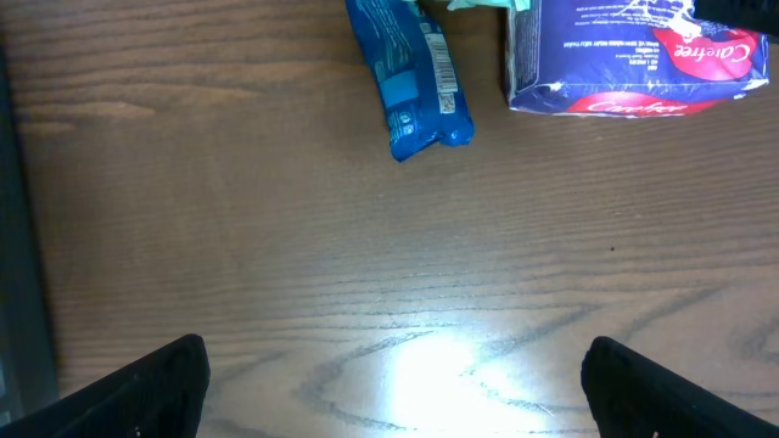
Is the fingertip distance to the barcode at pixel (436, 43) shorter than 400 millimeters? Yes
Is the fingertip distance to the blue packet at pixel (398, 34) shorter than 400 millimeters? Yes
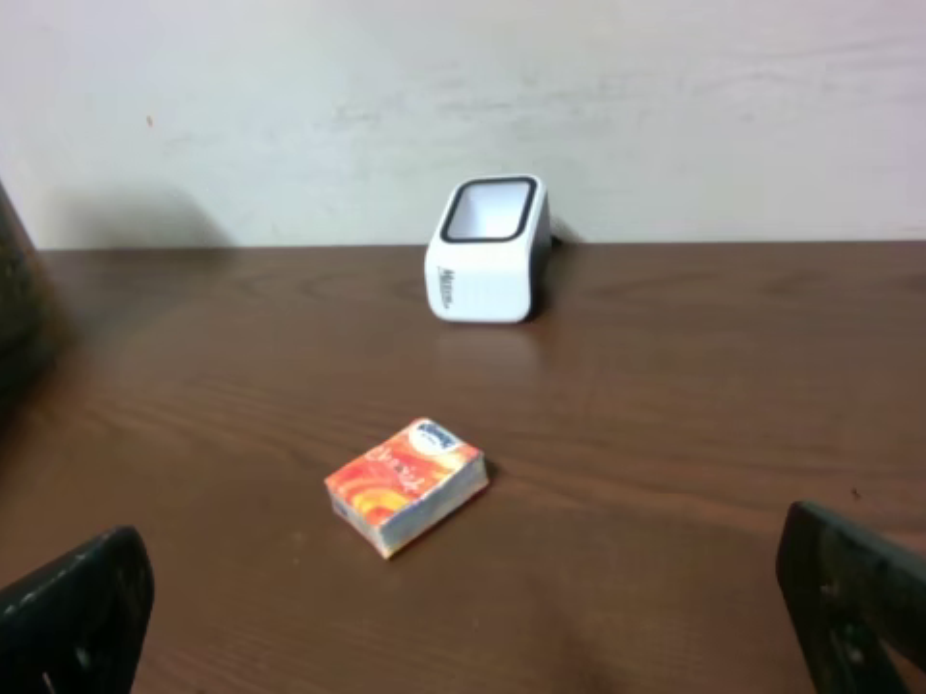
Is the fingertip distance to the orange box at pixel (406, 482) shorter than 200 millimeters? No
